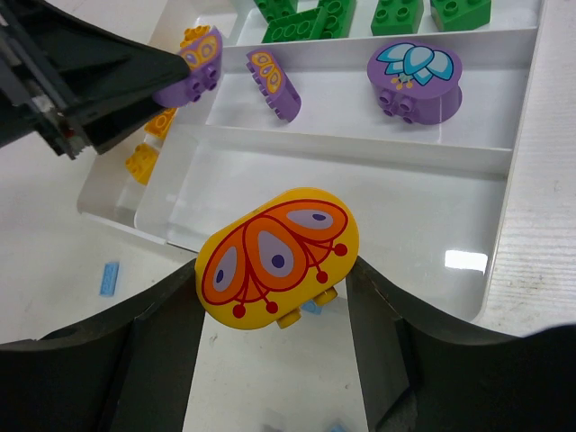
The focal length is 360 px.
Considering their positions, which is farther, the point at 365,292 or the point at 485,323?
the point at 485,323

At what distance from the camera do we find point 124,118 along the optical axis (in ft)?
0.833

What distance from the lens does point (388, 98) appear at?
0.238 metres

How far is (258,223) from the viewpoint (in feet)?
0.419

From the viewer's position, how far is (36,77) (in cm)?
18.9

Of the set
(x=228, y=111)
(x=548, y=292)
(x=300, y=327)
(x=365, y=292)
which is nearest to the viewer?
(x=365, y=292)

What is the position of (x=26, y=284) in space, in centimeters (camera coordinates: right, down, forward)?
(-30.4, 7.6, 40.5)

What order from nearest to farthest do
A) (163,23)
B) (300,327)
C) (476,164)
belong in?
(476,164) → (300,327) → (163,23)

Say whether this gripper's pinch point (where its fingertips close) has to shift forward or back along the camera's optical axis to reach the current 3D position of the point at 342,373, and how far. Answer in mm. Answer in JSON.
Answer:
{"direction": "forward", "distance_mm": 78}

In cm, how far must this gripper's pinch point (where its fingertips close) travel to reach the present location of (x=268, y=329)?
12.6

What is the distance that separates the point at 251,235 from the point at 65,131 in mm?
161

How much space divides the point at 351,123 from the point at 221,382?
0.219 m

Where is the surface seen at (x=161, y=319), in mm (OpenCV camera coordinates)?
(-35, 27, 96)

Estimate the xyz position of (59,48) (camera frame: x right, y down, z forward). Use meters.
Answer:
(-0.135, -0.100, 0.206)

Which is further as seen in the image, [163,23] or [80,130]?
[163,23]

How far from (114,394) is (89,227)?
1.199ft

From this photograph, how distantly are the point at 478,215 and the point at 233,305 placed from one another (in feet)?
0.551

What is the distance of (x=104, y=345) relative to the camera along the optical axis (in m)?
0.068

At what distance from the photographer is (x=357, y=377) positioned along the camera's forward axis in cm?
22.3

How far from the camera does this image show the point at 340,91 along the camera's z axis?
0.949 ft

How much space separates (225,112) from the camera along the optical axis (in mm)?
339

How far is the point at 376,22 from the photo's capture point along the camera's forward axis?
271 mm

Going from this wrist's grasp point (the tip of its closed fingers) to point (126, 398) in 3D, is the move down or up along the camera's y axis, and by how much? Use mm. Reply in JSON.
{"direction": "down", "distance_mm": 19}

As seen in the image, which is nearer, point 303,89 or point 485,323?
point 485,323

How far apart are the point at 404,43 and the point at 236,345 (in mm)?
245

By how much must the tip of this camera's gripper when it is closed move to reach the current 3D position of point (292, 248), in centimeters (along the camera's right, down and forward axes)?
(0.6, -0.9, -2.3)

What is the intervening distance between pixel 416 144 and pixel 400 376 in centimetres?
17.1
